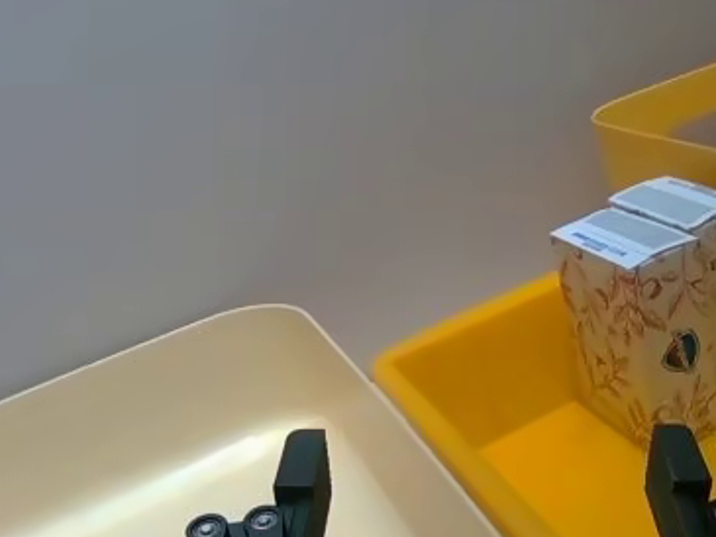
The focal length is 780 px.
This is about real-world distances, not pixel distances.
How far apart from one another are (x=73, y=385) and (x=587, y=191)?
0.33 m

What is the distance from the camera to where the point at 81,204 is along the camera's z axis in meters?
0.42

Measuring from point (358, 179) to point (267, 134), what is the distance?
0.189 feet

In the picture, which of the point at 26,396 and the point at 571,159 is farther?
the point at 571,159

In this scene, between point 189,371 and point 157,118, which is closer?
point 157,118

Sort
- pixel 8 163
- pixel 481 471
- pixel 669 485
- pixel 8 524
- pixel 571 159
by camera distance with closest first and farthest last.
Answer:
pixel 669 485 < pixel 481 471 < pixel 8 163 < pixel 8 524 < pixel 571 159

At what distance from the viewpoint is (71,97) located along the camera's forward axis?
0.40 m

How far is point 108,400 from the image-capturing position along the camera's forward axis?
0.44 m

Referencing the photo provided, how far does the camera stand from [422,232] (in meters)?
0.48

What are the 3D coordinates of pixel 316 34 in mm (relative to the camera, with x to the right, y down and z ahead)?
(-21, -126, 429)

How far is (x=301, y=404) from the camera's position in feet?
1.49

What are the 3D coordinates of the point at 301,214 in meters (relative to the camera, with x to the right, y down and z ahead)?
(-0.031, -0.030, 0.453)

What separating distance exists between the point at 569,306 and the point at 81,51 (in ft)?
0.88

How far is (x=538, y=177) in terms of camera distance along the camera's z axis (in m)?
0.49

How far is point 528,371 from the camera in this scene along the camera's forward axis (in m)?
0.38

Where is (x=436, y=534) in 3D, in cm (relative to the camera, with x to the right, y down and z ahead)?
(2.9, 9.7, 27.7)

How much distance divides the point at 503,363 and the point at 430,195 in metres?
0.14

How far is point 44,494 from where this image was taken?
43.9 centimetres

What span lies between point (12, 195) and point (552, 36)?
0.31 m

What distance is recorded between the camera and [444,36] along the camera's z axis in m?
0.45

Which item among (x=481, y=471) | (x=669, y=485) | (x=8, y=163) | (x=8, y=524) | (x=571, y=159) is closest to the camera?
(x=669, y=485)

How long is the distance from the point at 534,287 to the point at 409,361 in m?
0.07

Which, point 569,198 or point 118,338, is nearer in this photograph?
point 118,338
